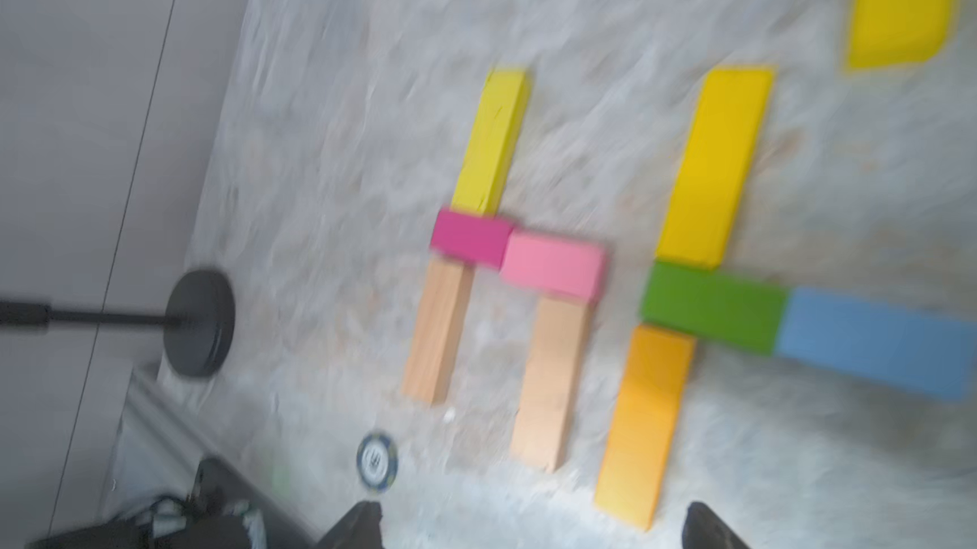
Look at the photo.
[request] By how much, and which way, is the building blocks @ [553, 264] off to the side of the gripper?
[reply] right: 1.3 centimetres
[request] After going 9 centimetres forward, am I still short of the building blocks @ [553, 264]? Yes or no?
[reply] yes
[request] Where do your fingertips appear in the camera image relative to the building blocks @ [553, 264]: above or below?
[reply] below
